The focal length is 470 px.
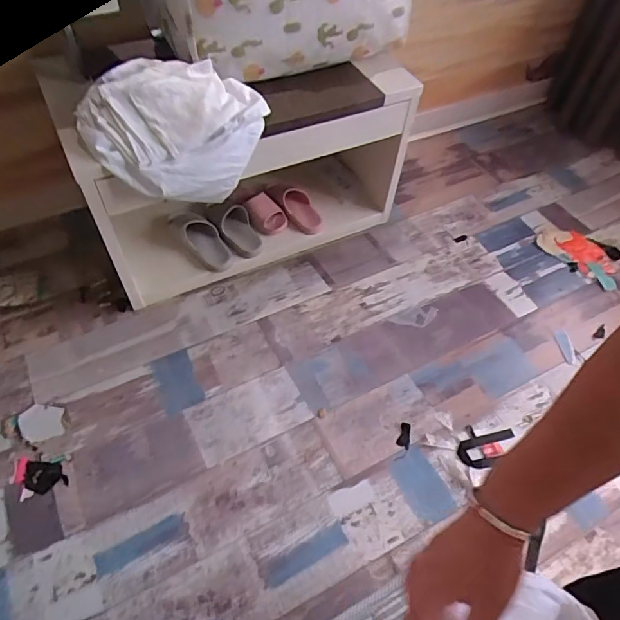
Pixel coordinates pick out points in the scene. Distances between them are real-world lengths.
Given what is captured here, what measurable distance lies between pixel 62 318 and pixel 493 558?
3.996 ft

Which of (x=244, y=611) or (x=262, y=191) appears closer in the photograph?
(x=244, y=611)

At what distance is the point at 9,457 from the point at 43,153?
28.05 inches

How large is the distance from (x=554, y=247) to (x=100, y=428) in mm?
1486

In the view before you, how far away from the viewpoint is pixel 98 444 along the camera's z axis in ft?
3.607

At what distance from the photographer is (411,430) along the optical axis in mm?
1177

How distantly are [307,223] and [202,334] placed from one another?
0.479 meters

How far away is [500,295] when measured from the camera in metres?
1.460

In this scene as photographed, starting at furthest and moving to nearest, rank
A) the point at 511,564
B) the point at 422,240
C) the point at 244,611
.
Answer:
the point at 422,240
the point at 244,611
the point at 511,564

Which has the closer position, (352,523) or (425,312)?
(352,523)

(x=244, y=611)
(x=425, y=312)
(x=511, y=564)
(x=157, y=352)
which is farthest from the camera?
(x=425, y=312)

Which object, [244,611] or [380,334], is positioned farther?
[380,334]

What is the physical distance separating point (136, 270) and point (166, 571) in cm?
70.6

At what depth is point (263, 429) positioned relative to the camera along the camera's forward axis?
3.816 feet

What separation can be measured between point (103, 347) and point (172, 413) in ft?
0.862

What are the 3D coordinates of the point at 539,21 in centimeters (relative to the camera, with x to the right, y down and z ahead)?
(78.8, -99.2, 163.0)

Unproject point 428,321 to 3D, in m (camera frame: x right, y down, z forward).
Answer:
(0.341, 0.033, 1.370)

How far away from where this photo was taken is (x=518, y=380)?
4.205 ft

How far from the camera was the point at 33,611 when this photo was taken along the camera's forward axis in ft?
2.992

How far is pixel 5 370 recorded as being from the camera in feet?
3.856

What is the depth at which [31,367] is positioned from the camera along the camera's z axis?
1.160 m

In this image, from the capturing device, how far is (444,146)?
71.19 inches

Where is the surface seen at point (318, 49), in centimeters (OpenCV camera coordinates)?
(1.9, -61.4, 111.6)
